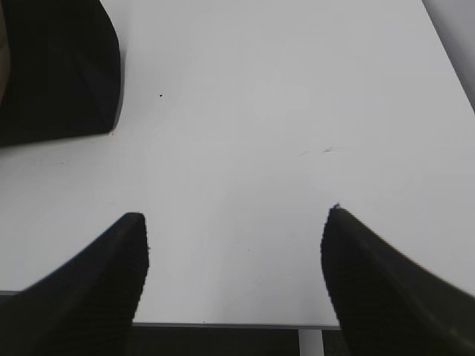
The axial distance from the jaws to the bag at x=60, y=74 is 0.27 metres.
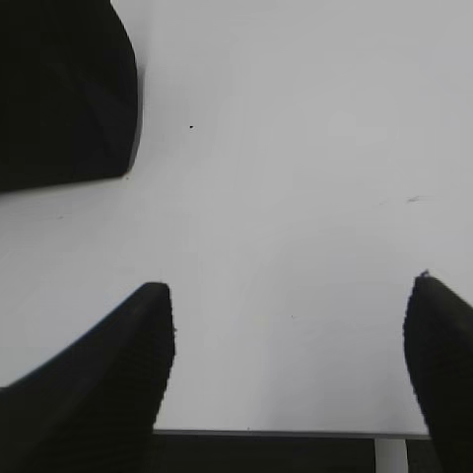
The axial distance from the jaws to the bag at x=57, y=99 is 0.27 metres.
